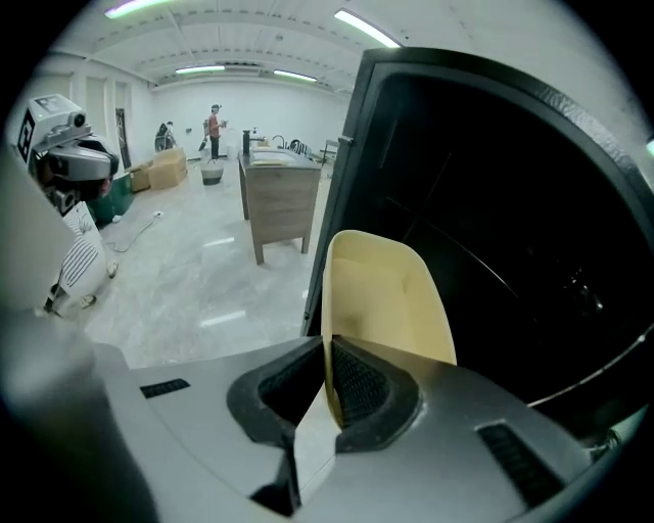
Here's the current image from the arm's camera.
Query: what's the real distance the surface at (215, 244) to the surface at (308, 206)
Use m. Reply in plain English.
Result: 0.97 m
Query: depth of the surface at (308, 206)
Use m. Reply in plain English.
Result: Close to 1.07 m.
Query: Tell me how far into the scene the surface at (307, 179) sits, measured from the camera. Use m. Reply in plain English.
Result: 0.91 m or so.
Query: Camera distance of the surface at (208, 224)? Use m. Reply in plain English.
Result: Depth: 1.46 m.
